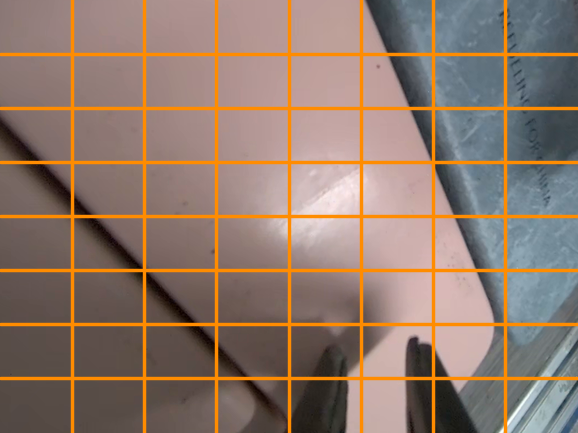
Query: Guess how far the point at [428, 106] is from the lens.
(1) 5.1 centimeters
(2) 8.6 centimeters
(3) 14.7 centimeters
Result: 2
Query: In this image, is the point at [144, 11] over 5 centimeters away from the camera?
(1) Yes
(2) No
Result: 1
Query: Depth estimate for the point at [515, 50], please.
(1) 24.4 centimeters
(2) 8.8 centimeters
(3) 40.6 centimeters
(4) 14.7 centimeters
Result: 2
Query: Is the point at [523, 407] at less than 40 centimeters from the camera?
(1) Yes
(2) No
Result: 1
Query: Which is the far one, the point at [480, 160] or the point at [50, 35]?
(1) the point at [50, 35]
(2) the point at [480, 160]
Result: 2
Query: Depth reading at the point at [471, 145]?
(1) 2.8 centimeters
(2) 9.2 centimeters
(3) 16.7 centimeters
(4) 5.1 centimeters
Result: 2
